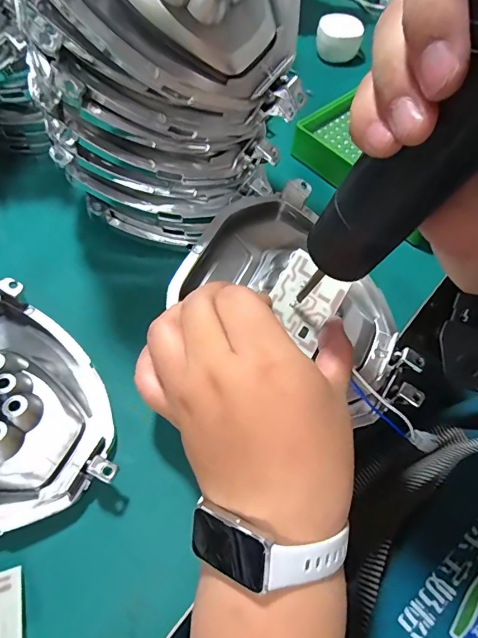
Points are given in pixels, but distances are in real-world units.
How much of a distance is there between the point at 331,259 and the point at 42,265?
214 mm

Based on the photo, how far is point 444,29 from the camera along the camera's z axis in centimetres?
10.9

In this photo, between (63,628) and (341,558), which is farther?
(63,628)

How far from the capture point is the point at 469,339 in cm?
20.4

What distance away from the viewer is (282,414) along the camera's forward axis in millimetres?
182

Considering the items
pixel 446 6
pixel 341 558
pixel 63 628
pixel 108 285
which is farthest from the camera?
pixel 108 285

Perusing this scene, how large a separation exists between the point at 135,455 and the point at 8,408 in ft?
0.239

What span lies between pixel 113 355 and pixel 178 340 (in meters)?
0.085

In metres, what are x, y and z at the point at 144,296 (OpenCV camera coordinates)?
(-0.066, -0.015, 0.301)

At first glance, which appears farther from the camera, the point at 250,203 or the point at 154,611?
the point at 250,203

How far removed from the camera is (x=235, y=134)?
25.9 cm

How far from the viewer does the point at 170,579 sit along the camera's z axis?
22.2cm

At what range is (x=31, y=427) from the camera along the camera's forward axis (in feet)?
0.783

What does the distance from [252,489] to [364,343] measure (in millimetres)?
123

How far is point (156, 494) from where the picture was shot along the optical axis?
0.791ft

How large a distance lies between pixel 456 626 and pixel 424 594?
1.02 inches

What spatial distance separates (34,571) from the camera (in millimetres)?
216

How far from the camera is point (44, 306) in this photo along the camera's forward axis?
0.285 meters

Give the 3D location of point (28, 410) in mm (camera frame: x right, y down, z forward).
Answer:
(-116, 50, 238)

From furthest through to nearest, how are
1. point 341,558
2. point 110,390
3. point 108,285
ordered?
point 108,285 > point 110,390 > point 341,558

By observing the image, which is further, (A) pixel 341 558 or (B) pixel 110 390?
(B) pixel 110 390

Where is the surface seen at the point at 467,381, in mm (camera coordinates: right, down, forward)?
(105, 29, 199)

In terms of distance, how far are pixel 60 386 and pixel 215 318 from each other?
0.119 m
